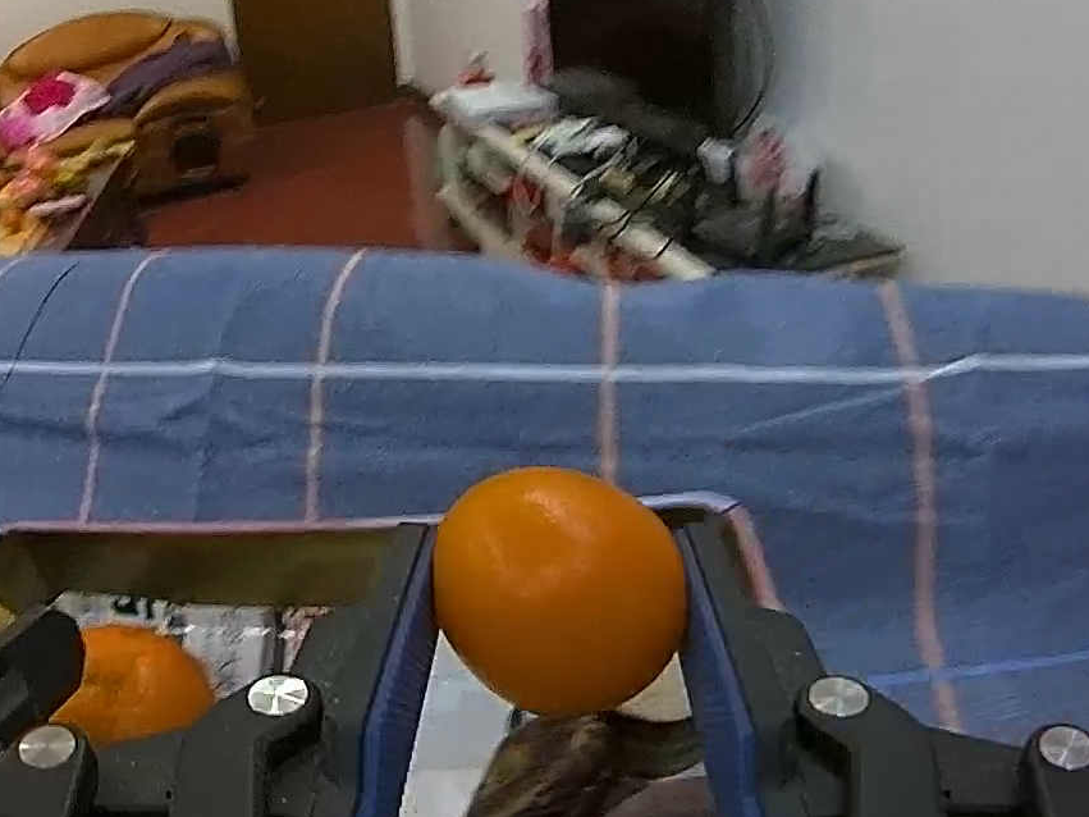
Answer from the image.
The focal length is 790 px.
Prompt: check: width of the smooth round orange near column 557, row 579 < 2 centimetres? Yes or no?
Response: no

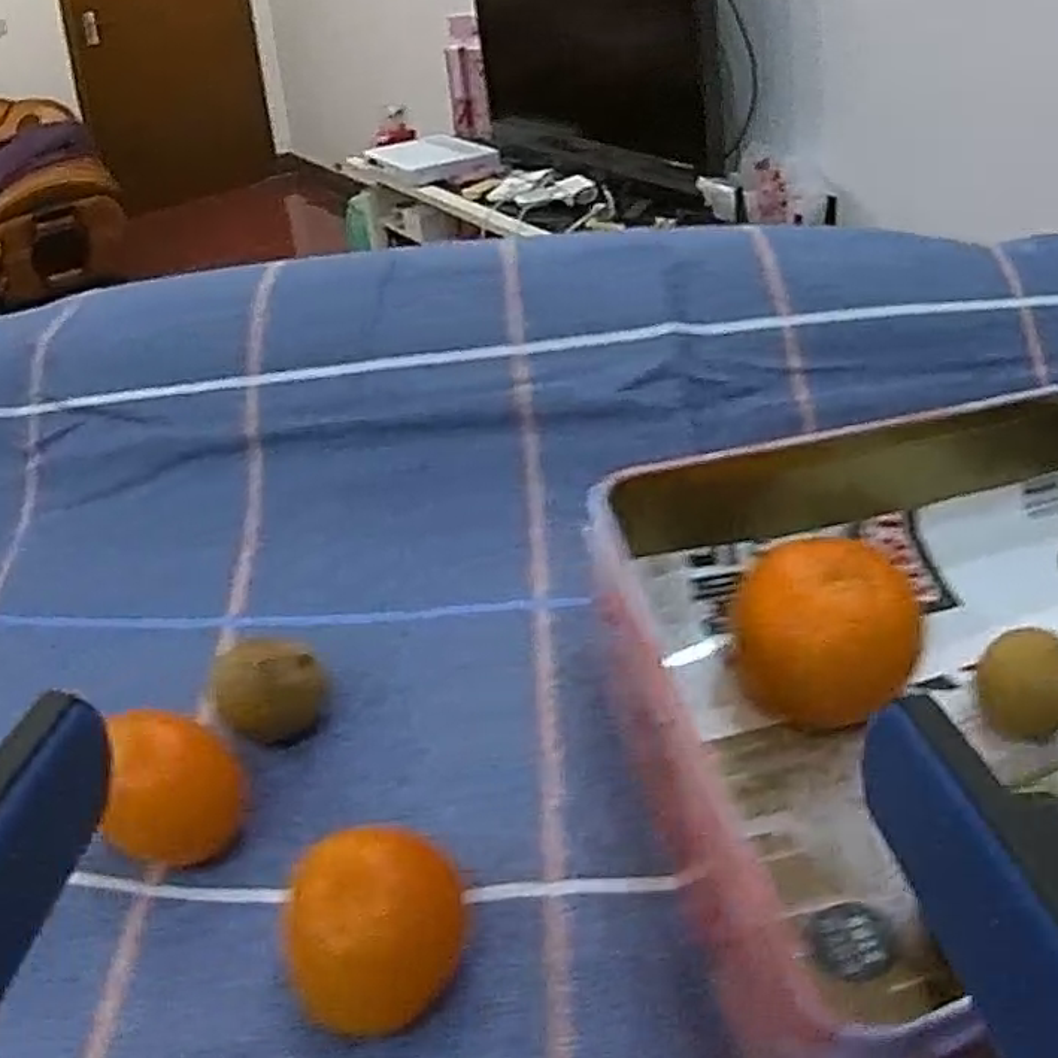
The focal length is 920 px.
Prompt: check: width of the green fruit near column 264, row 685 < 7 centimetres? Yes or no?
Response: yes

